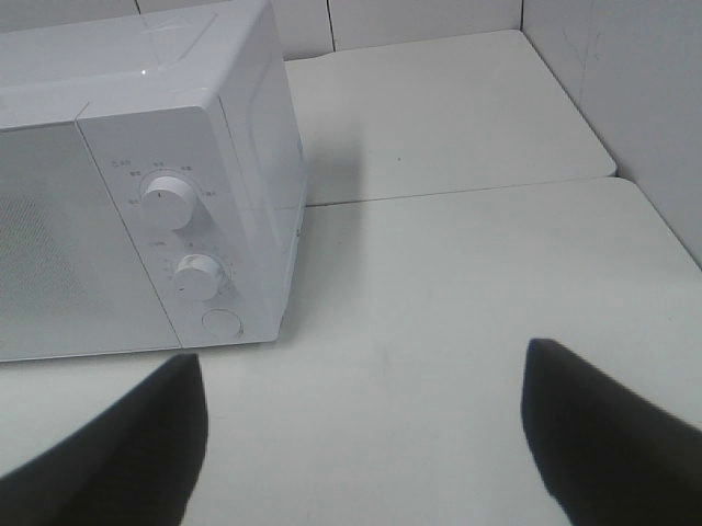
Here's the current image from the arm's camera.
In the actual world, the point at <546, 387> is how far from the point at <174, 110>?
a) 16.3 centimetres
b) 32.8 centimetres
b
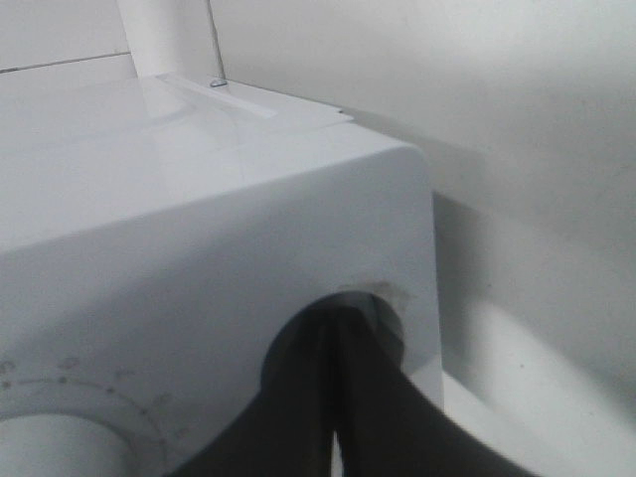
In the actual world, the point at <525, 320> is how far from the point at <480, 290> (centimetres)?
1.5 centimetres.
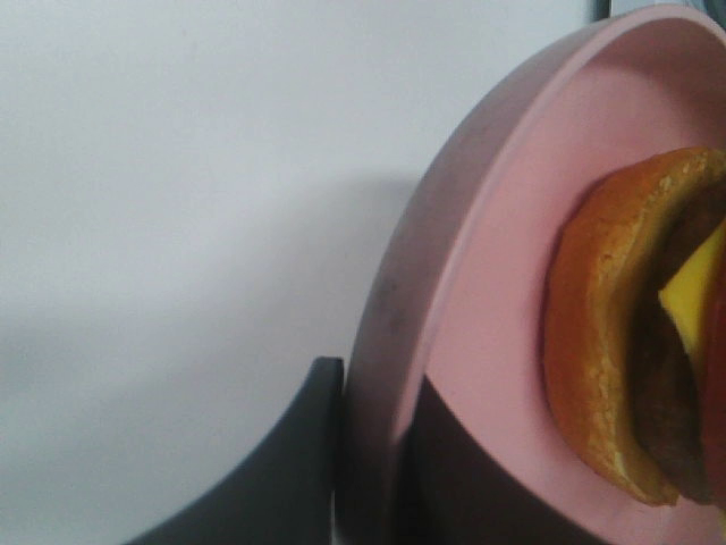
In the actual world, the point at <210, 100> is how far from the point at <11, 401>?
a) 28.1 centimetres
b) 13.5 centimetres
b
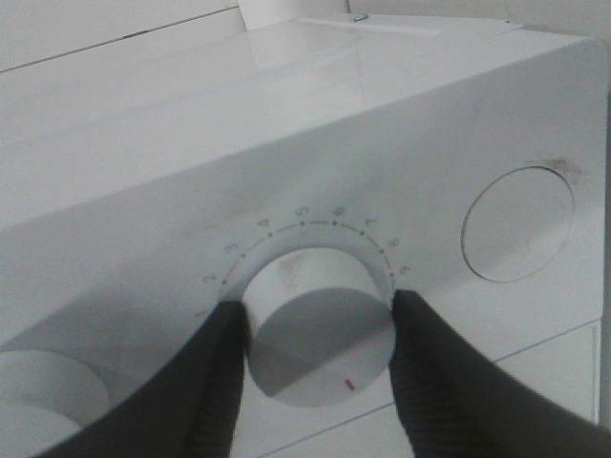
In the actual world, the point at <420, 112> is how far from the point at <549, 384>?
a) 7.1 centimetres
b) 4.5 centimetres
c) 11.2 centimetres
c
